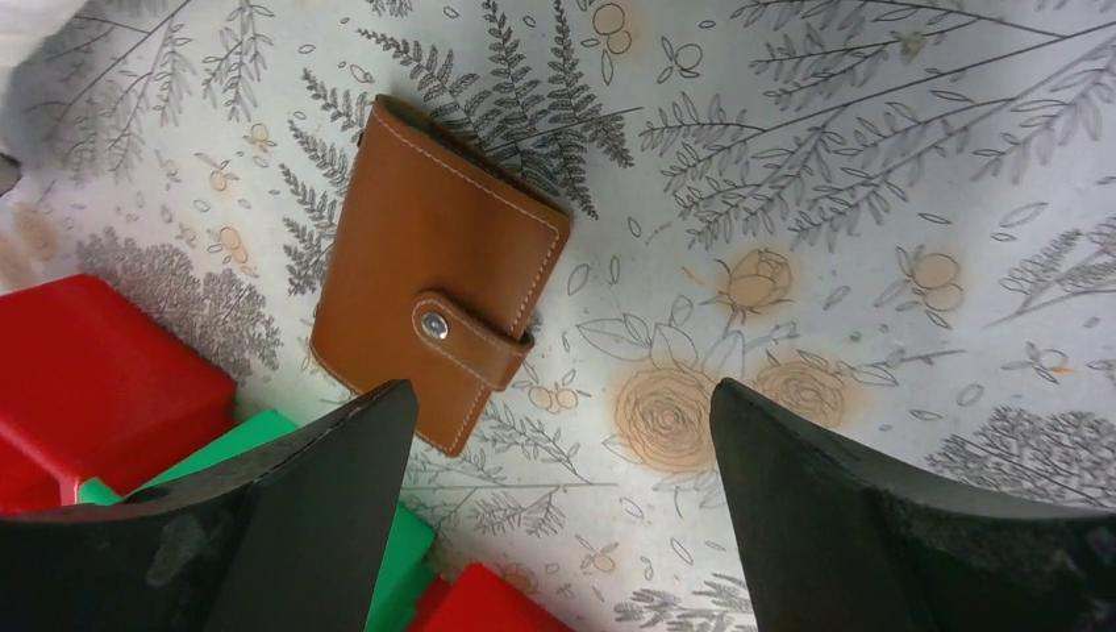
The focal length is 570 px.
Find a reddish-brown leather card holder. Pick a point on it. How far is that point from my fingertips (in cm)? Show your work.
Where the fingertips would meet: at (560, 392), depth ≈ 14.9 cm
Reddish-brown leather card holder: at (452, 236), depth ≈ 17.5 cm
Forward = object depth - fingertip depth = 17.5 - 14.9 = 2.6 cm
Right of the fingertips ≈ -3.3 cm
Down from the fingertips ≈ -4.5 cm
Total distance = √(forward² + right² + down²) = √(2.6² + (-3.3)² + (-4.5)²) = 6.2 cm
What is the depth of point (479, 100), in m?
0.18
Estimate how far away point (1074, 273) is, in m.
0.14
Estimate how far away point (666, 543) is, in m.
0.22
